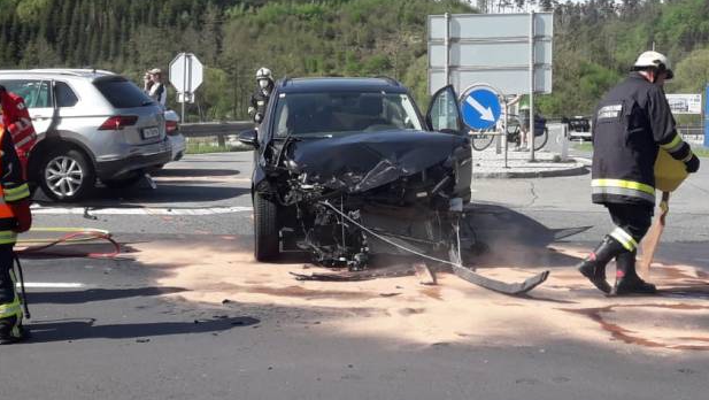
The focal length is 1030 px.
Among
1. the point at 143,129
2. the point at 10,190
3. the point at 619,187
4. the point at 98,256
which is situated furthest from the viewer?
the point at 143,129

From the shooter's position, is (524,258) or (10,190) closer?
(10,190)

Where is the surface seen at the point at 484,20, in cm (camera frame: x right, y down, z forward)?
(252, -350, 1996)

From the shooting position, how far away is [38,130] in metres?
13.7

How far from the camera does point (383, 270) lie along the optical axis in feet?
28.4

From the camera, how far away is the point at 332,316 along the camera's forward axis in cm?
711

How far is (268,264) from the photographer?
915cm

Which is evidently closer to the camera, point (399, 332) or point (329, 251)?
point (399, 332)

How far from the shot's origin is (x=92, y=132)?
44.8 feet

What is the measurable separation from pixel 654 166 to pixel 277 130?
12.4 feet

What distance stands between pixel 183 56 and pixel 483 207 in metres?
15.3

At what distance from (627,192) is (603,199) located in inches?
8.1

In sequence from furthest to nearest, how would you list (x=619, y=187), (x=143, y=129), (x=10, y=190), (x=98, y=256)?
1. (x=143, y=129)
2. (x=98, y=256)
3. (x=619, y=187)
4. (x=10, y=190)

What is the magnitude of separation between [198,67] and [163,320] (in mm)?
20879

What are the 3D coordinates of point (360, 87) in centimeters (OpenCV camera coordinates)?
(6, -116, 1062)

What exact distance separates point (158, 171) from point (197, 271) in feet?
33.6

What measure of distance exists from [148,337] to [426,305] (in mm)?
2021

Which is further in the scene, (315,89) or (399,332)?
(315,89)

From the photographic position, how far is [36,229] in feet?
37.9

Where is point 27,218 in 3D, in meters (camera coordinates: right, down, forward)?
(-2.07, 0.12, 6.51)

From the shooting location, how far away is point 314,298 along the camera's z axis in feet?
25.3

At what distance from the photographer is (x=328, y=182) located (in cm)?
835

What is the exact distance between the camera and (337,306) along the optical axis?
24.4 ft
